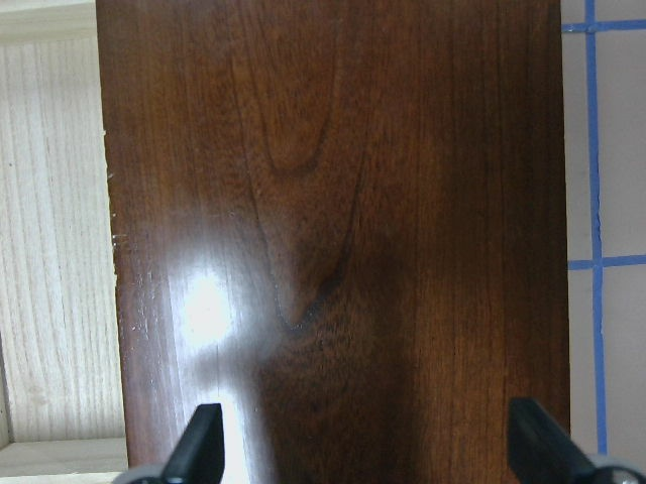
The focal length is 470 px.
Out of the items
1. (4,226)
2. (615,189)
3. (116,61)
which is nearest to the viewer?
(116,61)

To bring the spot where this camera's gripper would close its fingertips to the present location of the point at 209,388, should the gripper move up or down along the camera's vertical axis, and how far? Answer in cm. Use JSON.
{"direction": "down", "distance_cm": 2.6}

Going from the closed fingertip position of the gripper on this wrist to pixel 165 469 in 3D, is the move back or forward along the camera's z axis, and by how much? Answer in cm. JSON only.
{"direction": "back", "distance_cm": 4.8}

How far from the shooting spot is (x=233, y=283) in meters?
0.268

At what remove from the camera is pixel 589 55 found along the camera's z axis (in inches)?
18.64

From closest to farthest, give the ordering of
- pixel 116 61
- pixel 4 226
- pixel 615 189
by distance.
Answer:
pixel 116 61 < pixel 4 226 < pixel 615 189

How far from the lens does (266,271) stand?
0.268 metres

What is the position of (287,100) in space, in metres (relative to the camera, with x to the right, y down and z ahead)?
(-0.022, -0.081, 0.263)

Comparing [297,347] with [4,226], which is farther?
[4,226]

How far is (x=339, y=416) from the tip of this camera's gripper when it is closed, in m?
0.121

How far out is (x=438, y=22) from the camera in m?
0.262

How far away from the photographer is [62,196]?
13.95 inches

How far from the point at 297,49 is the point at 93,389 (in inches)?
11.53

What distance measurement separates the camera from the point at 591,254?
487mm

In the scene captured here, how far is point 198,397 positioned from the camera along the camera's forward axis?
0.271m

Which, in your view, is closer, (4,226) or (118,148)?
(118,148)

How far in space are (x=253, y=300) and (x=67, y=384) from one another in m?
0.200

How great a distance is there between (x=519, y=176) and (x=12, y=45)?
37.1 cm

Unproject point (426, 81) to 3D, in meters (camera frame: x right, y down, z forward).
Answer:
(0.057, -0.092, 0.264)

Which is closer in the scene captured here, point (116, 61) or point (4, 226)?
point (116, 61)

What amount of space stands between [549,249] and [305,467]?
0.190 meters

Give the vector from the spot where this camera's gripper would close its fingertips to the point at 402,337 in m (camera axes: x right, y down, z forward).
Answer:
(0.032, -0.003, 0.111)

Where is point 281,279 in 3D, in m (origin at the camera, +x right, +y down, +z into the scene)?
(-0.026, 0.021, 0.268)

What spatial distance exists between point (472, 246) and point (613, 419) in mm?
368

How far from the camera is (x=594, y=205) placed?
0.484 m

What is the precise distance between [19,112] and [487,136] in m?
0.336

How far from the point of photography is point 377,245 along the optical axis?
26.8cm
